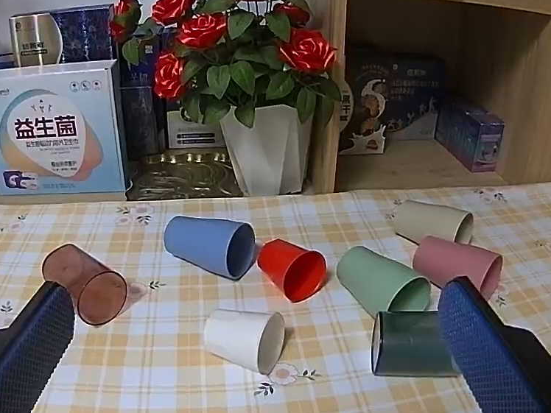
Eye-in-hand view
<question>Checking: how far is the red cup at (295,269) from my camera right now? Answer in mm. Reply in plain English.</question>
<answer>The photo places the red cup at (295,269) at a depth of 544 millimeters.</answer>
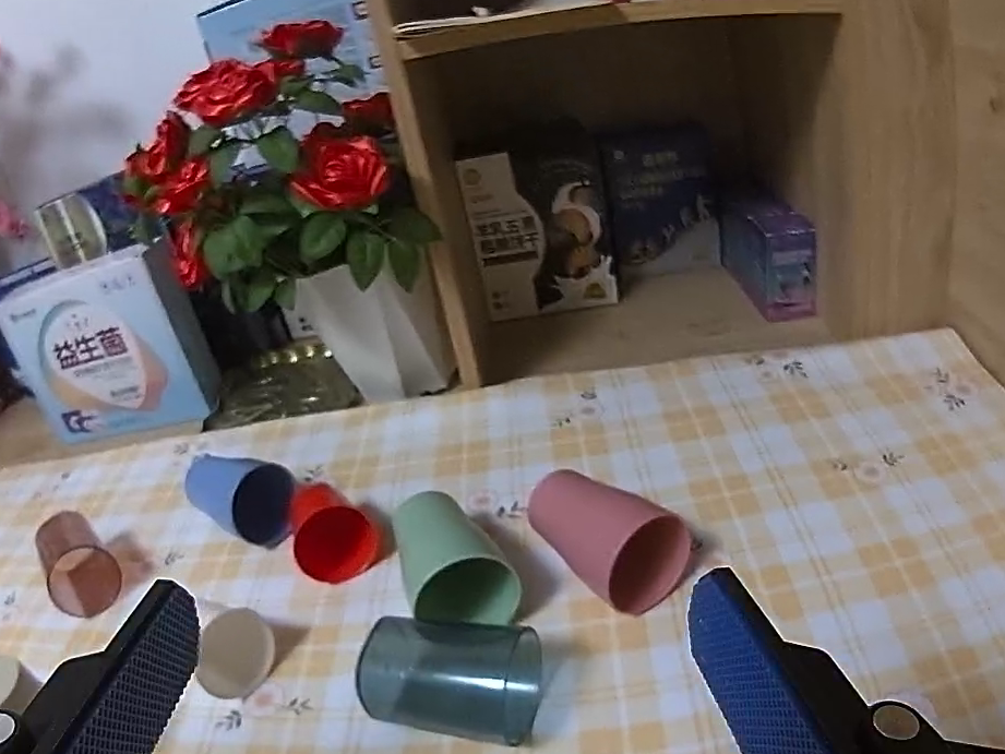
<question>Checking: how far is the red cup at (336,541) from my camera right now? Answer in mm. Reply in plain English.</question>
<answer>The photo places the red cup at (336,541) at a depth of 515 millimeters.</answer>
